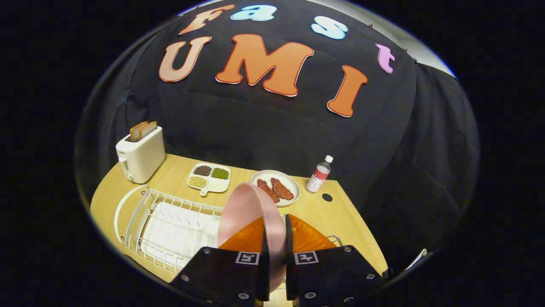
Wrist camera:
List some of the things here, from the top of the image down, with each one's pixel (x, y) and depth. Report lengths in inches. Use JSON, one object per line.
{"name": "orange letter", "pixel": [342, 104], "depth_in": 21.2}
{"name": "plastic bottle", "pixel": [323, 169], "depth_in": 19.6}
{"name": "white plate", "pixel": [266, 175], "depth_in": 22.0}
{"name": "fried meat piece", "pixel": [262, 184], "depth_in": 19.6}
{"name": "white divided tray", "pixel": [218, 185], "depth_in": 17.1}
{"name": "fried meat piece", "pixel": [279, 189], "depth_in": 19.9}

